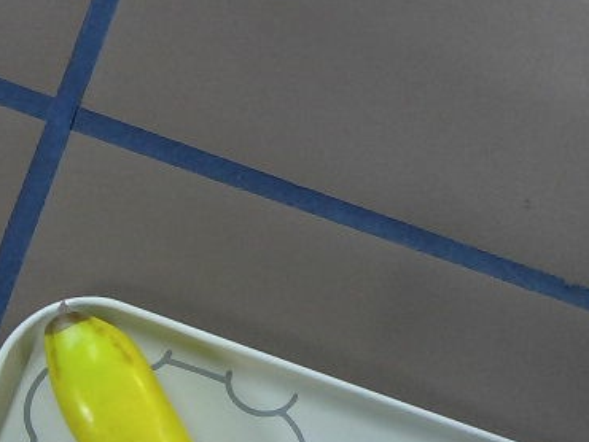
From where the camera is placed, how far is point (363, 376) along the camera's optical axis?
315 millimetres

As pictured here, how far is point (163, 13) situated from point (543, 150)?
0.184 metres

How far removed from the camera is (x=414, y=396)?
321 millimetres

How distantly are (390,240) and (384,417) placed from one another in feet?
0.245

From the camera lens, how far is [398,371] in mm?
320

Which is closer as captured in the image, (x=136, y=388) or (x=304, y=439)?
(x=136, y=388)

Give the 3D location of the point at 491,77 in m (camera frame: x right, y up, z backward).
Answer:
(0.091, 0.067, -0.344)

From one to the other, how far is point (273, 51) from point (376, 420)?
163 mm

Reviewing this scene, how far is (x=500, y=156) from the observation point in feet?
1.122

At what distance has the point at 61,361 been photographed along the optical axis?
0.255 metres

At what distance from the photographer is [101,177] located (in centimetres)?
29.3

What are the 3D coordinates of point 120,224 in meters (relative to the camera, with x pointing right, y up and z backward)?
(-0.069, -0.002, -0.293)

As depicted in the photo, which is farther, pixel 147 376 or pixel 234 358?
pixel 234 358

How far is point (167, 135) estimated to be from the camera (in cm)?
30.1

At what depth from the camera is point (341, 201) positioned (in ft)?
1.049

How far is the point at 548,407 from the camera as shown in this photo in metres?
0.339

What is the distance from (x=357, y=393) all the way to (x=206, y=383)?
0.063m

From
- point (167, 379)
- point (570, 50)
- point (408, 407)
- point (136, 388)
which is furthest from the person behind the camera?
point (570, 50)

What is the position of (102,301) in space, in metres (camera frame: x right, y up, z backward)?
(-0.072, -0.030, -0.279)

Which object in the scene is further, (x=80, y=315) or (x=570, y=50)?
(x=570, y=50)

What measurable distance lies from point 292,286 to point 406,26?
0.129 m

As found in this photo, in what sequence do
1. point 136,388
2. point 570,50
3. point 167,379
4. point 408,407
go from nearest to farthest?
point 136,388, point 167,379, point 408,407, point 570,50

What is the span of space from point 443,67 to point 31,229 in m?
0.192
